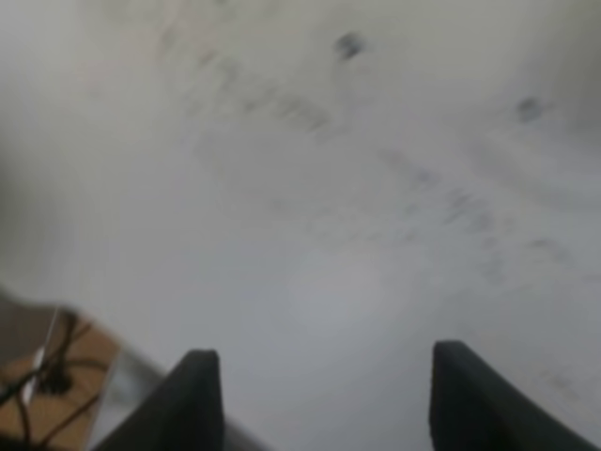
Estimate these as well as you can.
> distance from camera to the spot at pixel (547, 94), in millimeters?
It's roughly 220 millimeters from the lens.
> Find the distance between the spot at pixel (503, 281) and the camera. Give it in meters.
The spot at pixel (503, 281) sits about 0.243 meters away.
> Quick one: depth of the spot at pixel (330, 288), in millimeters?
280 millimeters.
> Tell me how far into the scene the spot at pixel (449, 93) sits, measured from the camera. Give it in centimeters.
Somewhere near 23.6 centimeters.
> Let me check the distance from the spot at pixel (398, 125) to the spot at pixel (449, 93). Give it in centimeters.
Approximately 2.5 centimeters.
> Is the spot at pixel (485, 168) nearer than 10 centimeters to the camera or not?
no
